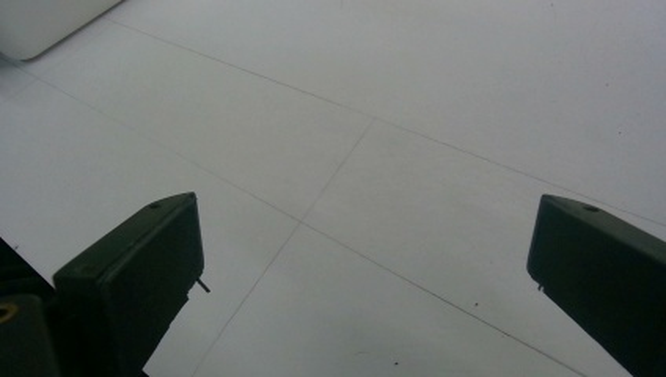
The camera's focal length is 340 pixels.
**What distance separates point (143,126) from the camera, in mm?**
~267 millimeters

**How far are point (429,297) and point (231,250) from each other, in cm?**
~11.6 centimeters

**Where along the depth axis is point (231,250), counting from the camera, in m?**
~0.204 meters

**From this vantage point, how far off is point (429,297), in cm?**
~17.8 centimeters

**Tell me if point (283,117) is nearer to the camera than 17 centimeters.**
No

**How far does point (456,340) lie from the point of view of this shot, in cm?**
~16.6 centimeters

